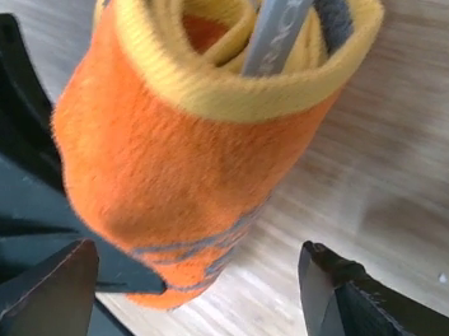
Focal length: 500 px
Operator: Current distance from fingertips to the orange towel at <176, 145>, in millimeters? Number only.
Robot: 52
